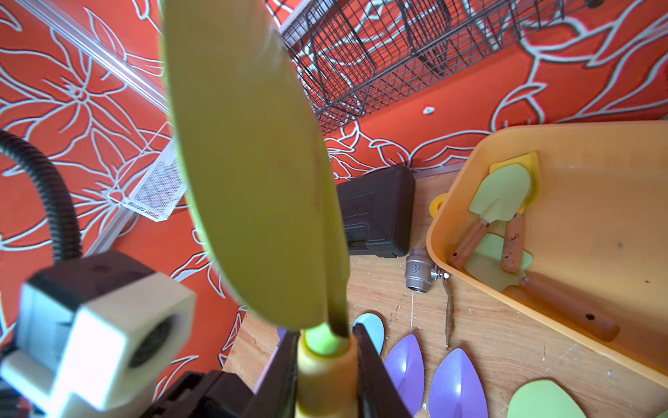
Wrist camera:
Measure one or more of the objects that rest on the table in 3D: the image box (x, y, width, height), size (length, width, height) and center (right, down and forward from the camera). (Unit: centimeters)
black plastic case: [337, 165, 78, 93]; [18.7, 18.2, 6.8]; [9.0, 2.0, 54.7] cm

